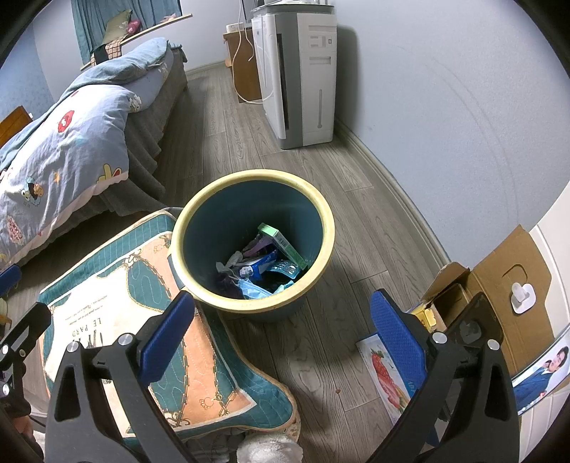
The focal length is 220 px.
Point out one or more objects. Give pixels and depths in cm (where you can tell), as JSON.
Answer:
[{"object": "cushion", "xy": [118, 321], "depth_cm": 28.0}, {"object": "strawberry carton", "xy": [387, 374], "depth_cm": 31.5}, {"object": "open cardboard box", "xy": [499, 285]}]

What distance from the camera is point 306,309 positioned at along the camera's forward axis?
0.508 metres

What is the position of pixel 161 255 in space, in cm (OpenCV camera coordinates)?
(-21.1, 3.8, 34.2)

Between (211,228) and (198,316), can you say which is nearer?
(198,316)

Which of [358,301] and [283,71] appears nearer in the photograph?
[358,301]

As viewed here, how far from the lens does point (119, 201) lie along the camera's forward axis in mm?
528

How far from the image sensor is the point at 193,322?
278 mm

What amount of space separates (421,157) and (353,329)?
18.78 inches

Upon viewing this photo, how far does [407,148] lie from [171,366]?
28.63 inches

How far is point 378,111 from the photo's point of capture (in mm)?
576

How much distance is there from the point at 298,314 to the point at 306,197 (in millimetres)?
289

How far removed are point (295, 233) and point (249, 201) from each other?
0.407ft

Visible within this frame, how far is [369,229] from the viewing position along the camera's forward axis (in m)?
0.622

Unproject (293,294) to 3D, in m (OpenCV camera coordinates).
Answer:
(0.014, 0.076, 0.265)

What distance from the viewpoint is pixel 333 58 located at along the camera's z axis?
57.0 centimetres

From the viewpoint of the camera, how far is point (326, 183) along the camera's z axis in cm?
74.0

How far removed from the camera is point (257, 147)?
893 millimetres

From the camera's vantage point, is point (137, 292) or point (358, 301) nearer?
point (137, 292)
